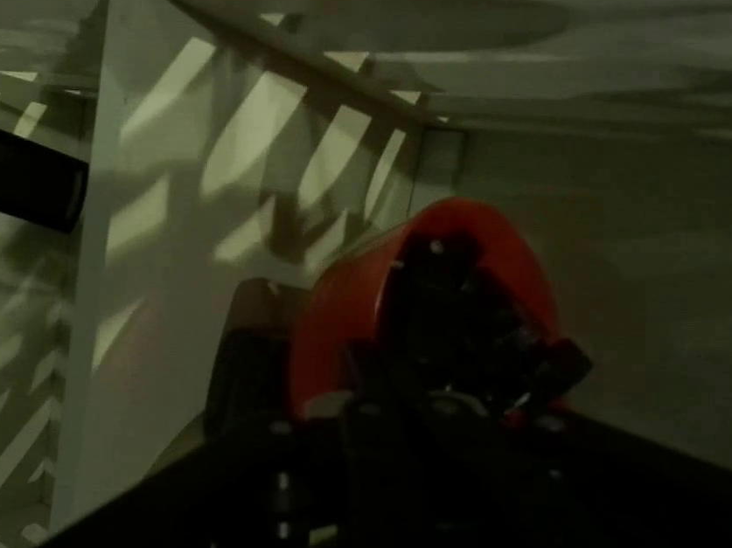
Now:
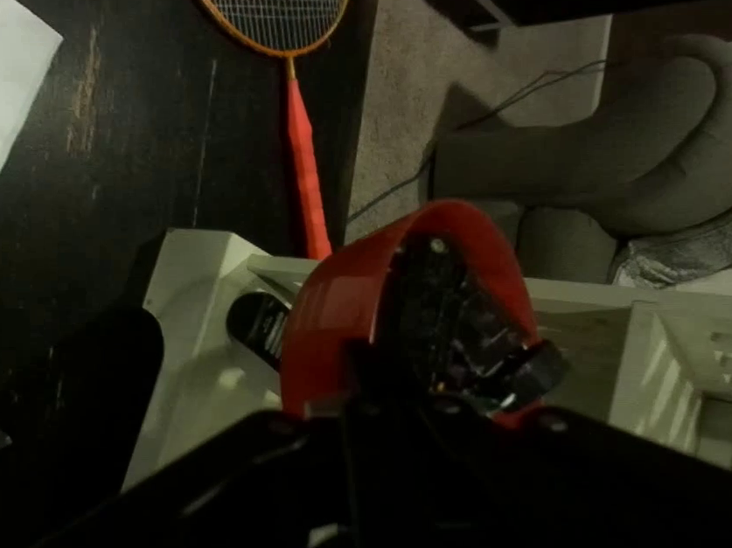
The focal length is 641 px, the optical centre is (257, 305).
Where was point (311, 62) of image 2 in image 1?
out of view
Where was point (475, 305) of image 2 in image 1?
moved
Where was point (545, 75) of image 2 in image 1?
out of view
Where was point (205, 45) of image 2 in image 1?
out of view
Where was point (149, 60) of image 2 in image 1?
out of view
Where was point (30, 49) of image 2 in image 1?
out of view
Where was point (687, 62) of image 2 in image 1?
out of view
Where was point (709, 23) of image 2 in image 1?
out of view
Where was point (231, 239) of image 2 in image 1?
out of view
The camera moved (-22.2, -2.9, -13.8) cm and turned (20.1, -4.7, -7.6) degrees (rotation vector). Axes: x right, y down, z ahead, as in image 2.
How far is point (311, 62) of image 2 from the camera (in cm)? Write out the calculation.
Same point in image 1: out of view, so can't triangulate
Depth by eye ≈ 72.3 cm
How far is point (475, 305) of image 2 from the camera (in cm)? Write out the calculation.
Same point in image 1: it moved, so can't triangulate
Depth by eye ≈ 20.7 cm
